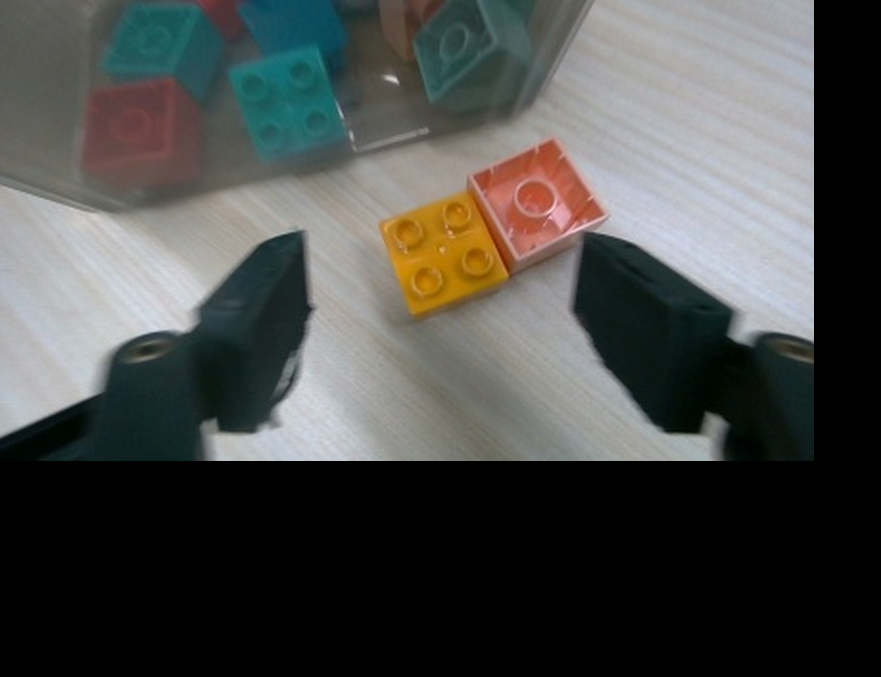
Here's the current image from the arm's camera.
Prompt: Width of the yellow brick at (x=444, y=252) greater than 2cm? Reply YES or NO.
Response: YES.

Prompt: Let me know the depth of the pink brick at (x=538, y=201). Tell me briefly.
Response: 13.2cm, roughly.

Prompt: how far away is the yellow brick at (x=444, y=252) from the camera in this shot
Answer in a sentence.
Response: The depth is 12.9cm.

